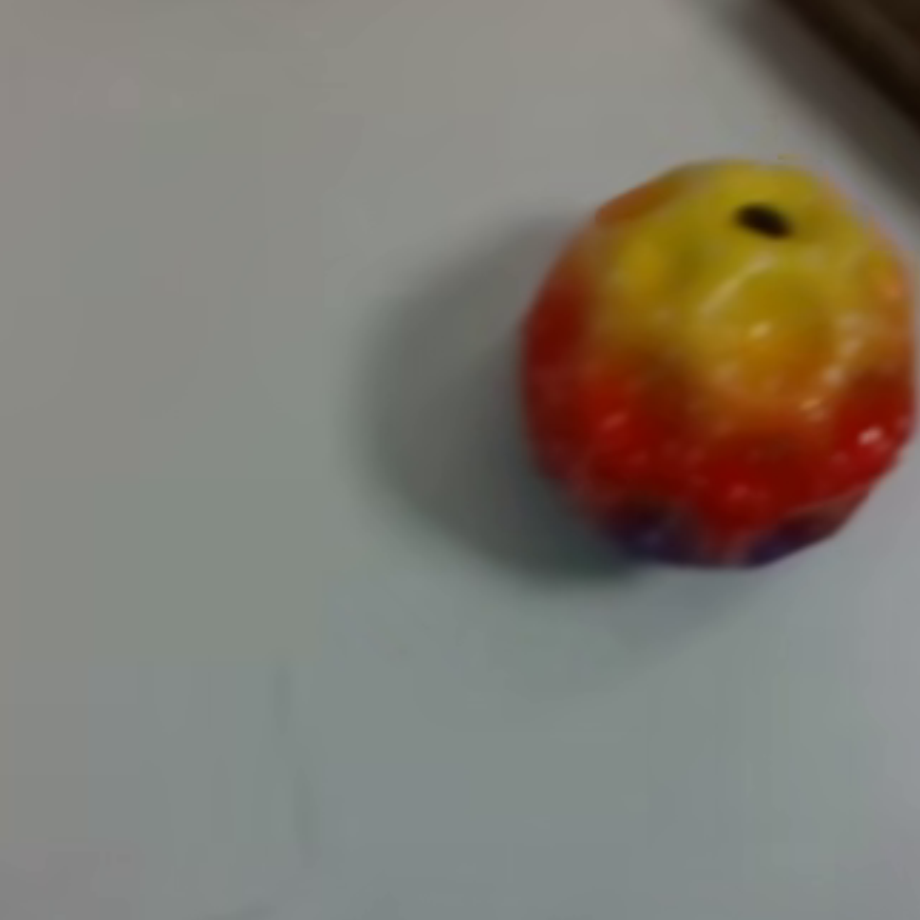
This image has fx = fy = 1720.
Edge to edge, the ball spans 0.067 m.
